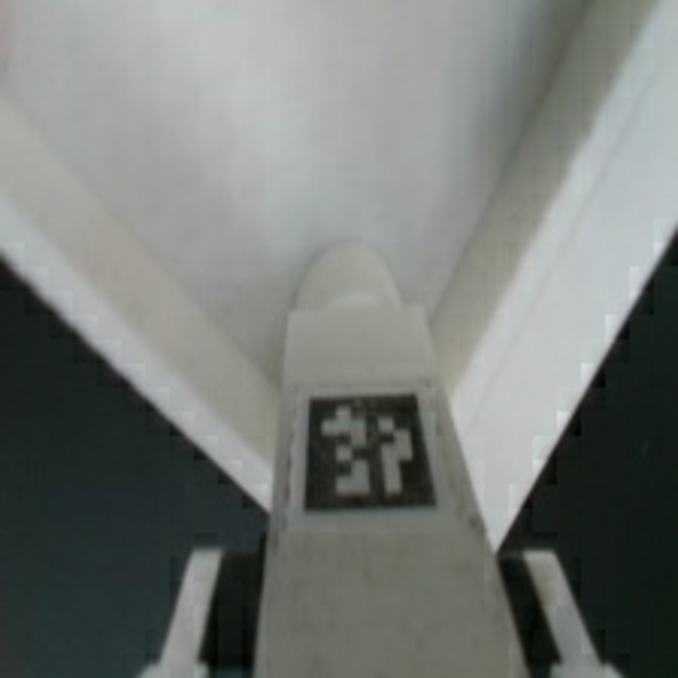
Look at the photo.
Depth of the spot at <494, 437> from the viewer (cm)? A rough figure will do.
12
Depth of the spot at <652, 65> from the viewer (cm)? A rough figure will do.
10
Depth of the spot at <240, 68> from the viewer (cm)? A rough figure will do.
12
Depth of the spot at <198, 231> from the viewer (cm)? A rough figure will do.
13
